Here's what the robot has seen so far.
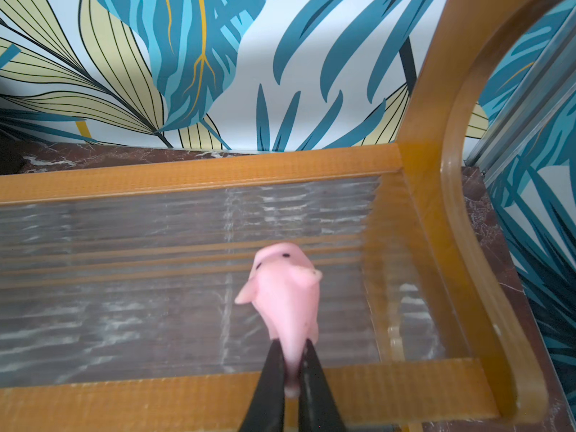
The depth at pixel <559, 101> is twenty-eight centimetres.
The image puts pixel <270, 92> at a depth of thirty-five centimetres.
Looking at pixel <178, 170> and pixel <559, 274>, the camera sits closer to pixel <178, 170>.
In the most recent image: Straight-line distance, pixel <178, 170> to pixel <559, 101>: forty-two centimetres.
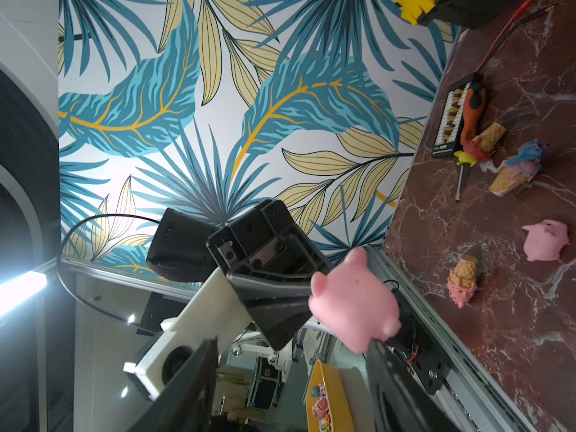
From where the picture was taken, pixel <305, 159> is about seventy centimetres away.
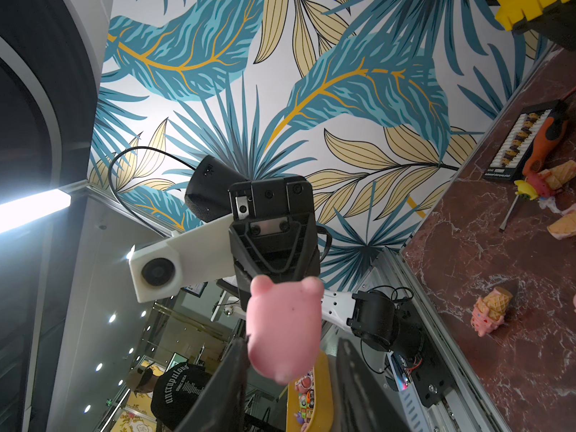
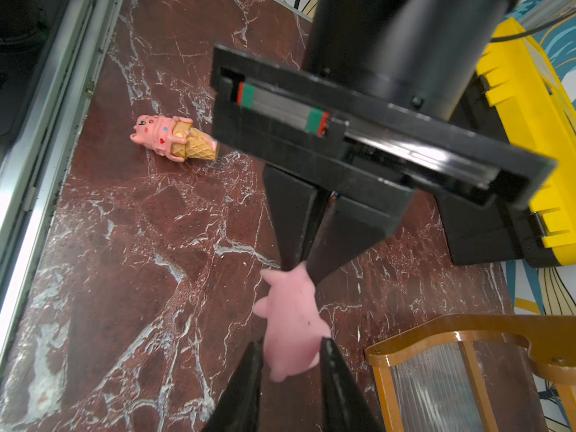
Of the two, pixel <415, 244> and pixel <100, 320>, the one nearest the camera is pixel <100, 320>.
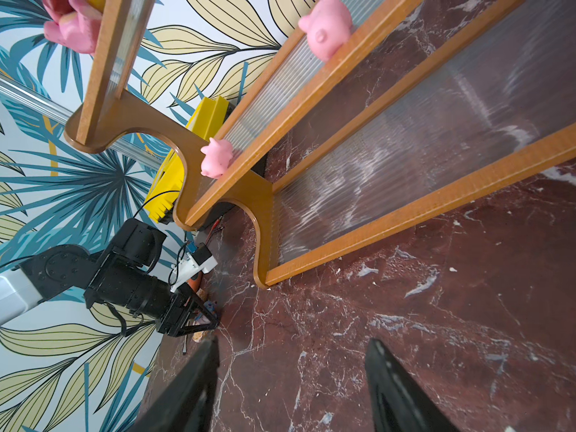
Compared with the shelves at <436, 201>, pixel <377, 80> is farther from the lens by sixteen centimetres.
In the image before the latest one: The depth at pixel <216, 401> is twenty centimetres.
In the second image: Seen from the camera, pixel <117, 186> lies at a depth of seventy-one centimetres.
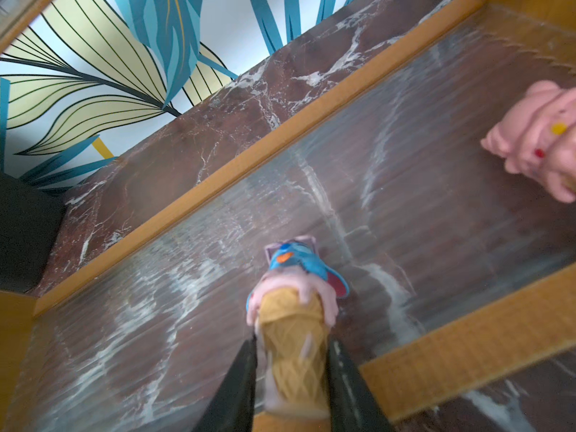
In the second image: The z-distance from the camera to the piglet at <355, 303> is eleven centimetres.
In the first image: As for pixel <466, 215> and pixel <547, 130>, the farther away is pixel <547, 130>.
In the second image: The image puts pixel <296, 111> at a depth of sixty-six centimetres.
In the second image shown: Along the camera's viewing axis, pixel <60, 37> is sixty centimetres out.
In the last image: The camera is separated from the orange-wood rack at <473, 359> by nine centimetres.
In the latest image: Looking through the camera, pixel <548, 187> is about ten centimetres away.
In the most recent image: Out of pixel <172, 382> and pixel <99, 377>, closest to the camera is pixel <172, 382>.
